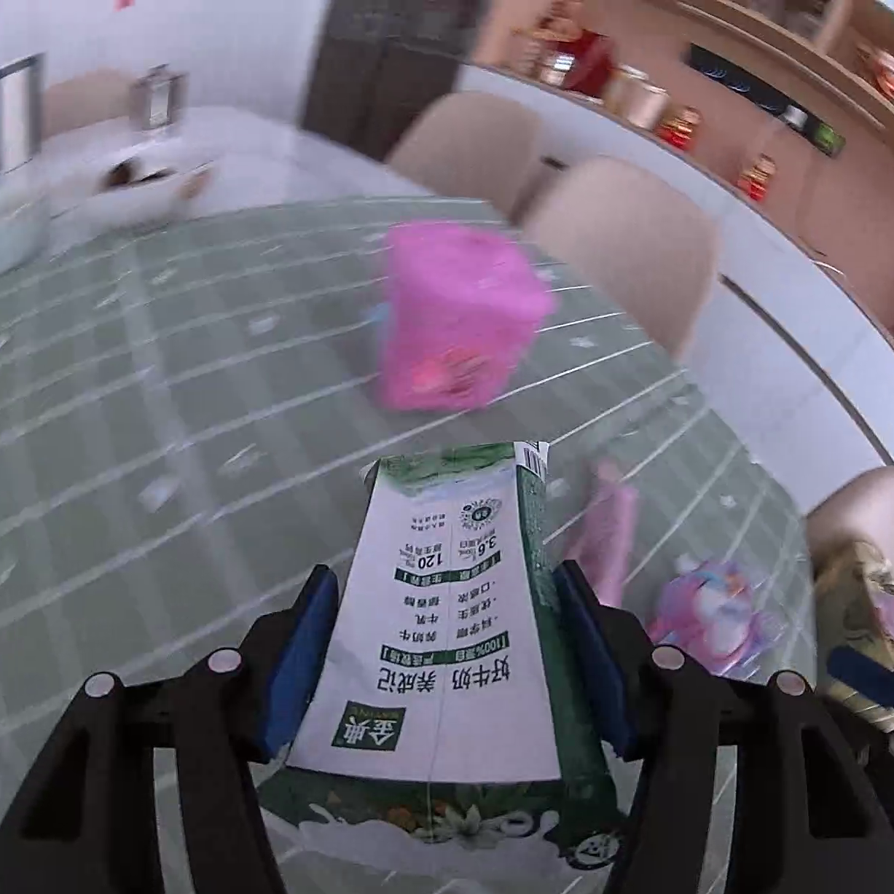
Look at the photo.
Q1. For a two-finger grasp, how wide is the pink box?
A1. Best guess: 0.078 metres.

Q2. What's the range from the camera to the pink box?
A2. Roughly 0.197 metres.

